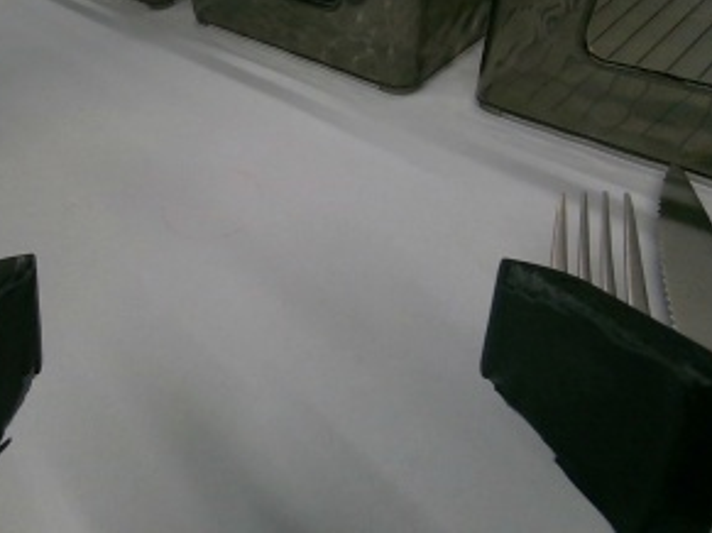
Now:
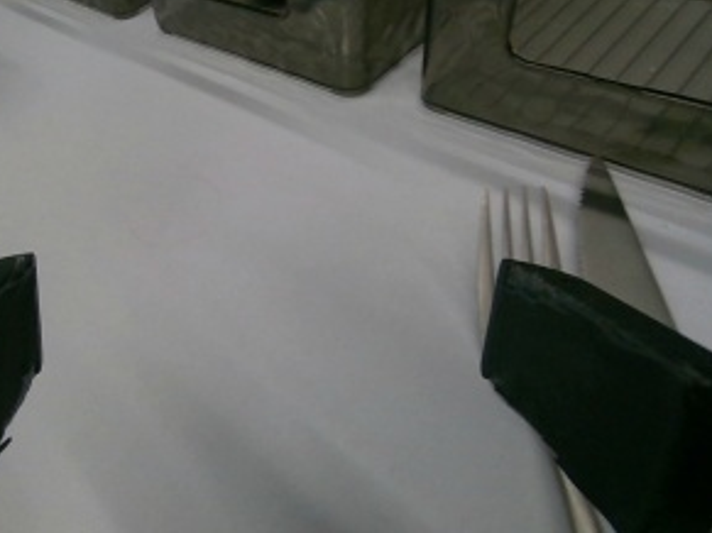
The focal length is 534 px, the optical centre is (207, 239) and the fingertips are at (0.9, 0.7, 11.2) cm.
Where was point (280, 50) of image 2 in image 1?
[326, 44]
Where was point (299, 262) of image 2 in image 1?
[344, 264]
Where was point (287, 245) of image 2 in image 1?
[330, 246]
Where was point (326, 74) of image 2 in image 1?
[374, 70]
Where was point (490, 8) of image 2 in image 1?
[562, 1]
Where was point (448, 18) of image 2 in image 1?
[513, 12]
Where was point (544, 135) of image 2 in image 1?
[613, 141]
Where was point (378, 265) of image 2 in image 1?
[431, 270]
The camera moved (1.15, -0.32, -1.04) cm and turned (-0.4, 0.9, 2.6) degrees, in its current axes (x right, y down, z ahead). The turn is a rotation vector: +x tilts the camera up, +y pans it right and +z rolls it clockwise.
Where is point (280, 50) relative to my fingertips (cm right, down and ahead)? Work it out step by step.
Same point in image 1: (326, 44)
Lens distortion: small
With the camera's turn undone = (326, 44) rotated by (0.4, -0.9, -2.6) degrees = (308, 35)
Parallax in x = 308 − 280 = 28 px
Pixels from centre = 308 − 207 = 101 px
Depth = (focal length × move right − pixels from centre × move ahead) ÷ parallax = (534 × 1.15 − 101 × (-1.04)) ÷ 28 = (614.1 − (-105.04)) ÷ 28 = 719.14 ÷ 28 = 25.7 cm
Right of the camera = (x − centre x) × depth ÷ focal length = (280 − 207) × 25.7 ÷ 534 = 3.5 cm
Down from the camera = (y − centre y) × depth ÷ focal length = (50 − 239) × 25.7 ÷ 534 = -9.1 cm
From the fingertips = (right, down, depth) − fingertips = (3.5, -9.1, 25.7) − (0.9, 0.7, 11.2) = (2.6, -9.8, 14.5) cm
Would closing now pinch that exact spot? no
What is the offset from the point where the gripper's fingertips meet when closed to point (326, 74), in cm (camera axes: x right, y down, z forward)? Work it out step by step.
Same point in image 1: (374, 70)
Lens distortion: small
With the camera's turn undone = (374, 70) rotated by (0.4, -0.9, -2.6) degrees = (357, 59)
Parallax in x = 357 − 326 = 31 px
Pixels from centre = 357 − 207 = 150 px
Depth = (focal length × move right − pixels from centre × move ahead) ÷ parallax = (534 × 1.15 − 150 × (-1.04)) ÷ 31 = (614.1 − (-156)) ÷ 31 = 770.1 ÷ 31 = 24.8 cm
Right of the camera = (x − centre x) × depth ÷ focal length = (326 − 207) × 24.8 ÷ 534 = 5.5 cm
Down from the camera = (y − centre y) × depth ÷ focal length = (74 − 239) × 24.8 ÷ 534 = -7.7 cm
From the fingertips = (right, down, depth) − fingertips = (5.5, -7.7, 24.8) − (0.9, 0.7, 11.2) = (4.6, -8.4, 13.6) cm
Would closing now pinch that exact spot? no
